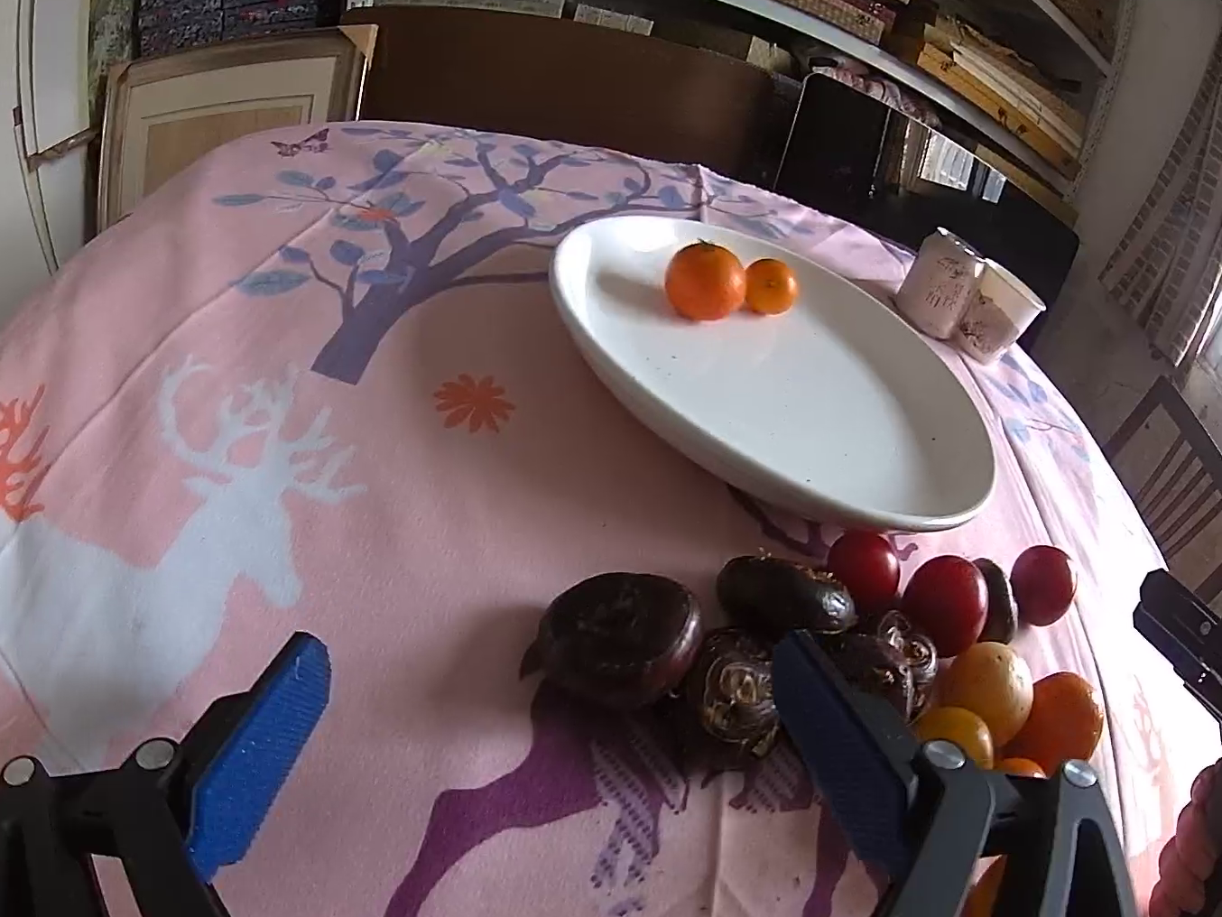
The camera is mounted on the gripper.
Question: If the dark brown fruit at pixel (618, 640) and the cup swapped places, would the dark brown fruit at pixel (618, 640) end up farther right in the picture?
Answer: Yes

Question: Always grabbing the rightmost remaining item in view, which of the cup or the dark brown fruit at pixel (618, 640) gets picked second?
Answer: The dark brown fruit

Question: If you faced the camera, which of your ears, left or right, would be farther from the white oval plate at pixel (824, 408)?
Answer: Right

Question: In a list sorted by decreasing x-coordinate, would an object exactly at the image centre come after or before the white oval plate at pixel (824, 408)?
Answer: After

